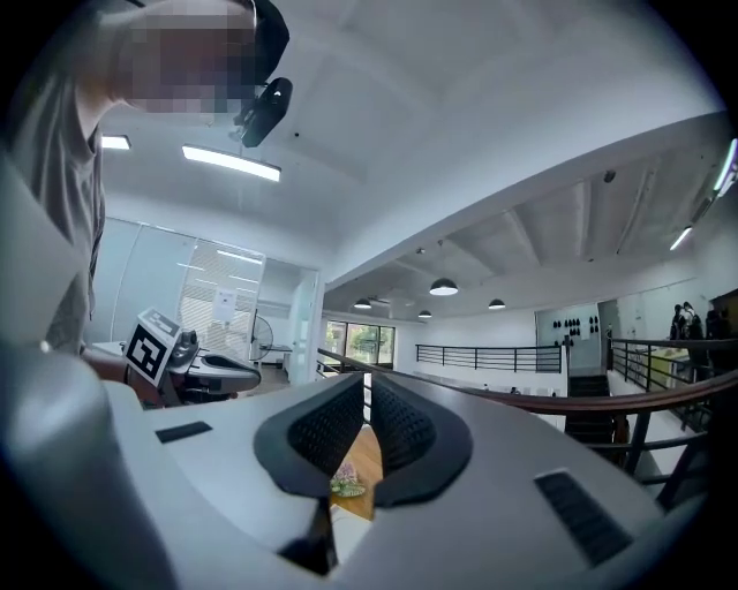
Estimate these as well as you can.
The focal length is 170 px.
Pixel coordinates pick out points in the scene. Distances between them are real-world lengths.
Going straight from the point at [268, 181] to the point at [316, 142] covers 1.05 metres.
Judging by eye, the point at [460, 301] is 6.24 metres from the camera.
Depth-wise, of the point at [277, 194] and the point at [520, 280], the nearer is the point at [277, 194].
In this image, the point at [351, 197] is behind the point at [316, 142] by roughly 0.98 metres.
